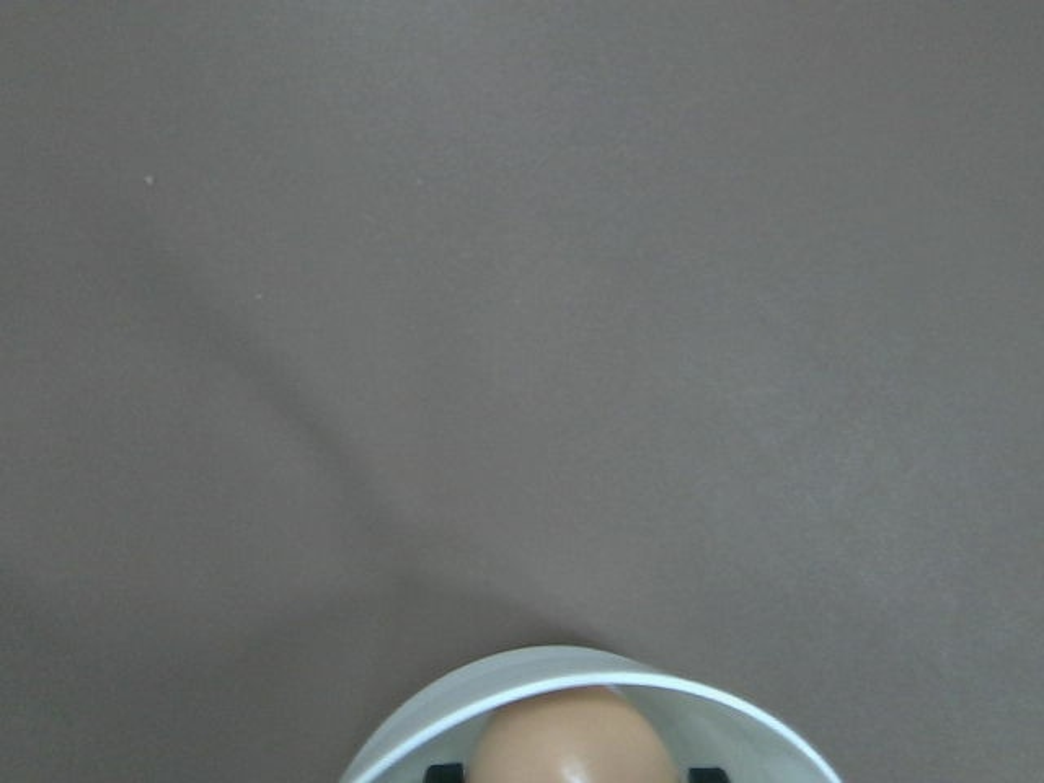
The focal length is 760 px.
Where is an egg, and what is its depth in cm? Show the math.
Pixel: (578, 734)
Edge pixels: (482, 734), (656, 734)
Apparent size = 656 − 482 = 174 px
Actual size ≈ 3.4 cm
Depth = focal length × actual size ÷ apparent size = 760 × 3.4 ÷ 174 = 14.9 cm
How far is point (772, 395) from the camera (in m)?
0.19
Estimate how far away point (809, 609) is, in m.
0.19
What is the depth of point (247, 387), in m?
0.16
